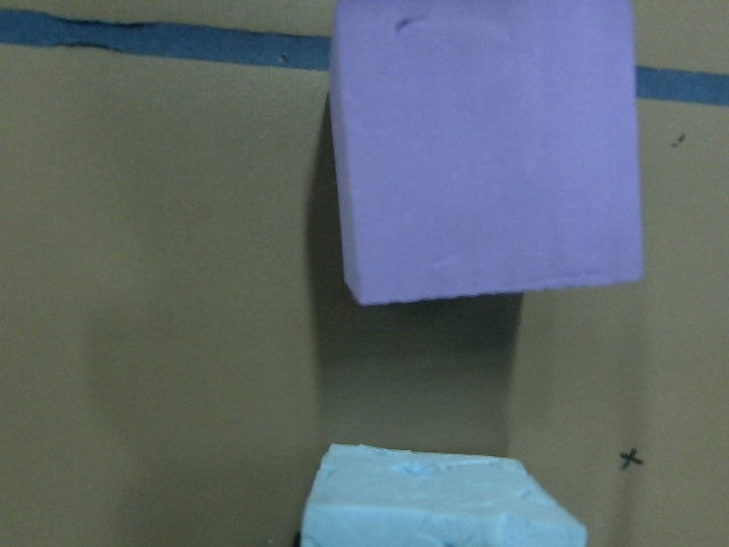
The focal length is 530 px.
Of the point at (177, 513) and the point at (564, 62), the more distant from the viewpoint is the point at (177, 513).
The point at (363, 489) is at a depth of 4.6 inches.
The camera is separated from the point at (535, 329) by 6.7 inches.
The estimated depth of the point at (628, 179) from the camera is 4.3 inches.
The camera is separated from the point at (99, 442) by 6.3 inches.
